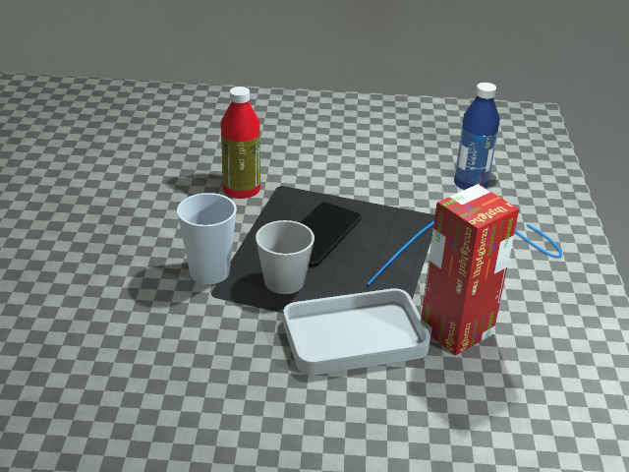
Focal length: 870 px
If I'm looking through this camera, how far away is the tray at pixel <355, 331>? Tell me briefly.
Around 115.4 cm.
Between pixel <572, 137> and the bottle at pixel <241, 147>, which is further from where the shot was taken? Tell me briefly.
Farther: pixel <572, 137>
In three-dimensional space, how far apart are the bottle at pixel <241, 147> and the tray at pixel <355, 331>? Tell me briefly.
Roughly 37.1 cm.
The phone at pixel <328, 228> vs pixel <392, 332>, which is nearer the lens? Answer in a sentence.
Pixel <392, 332> sits closer.
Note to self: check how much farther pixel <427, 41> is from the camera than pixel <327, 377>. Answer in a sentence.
Depth difference is 271.3 cm.
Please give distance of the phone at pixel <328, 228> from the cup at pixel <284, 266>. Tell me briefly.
About 17.6 cm, straight-line.
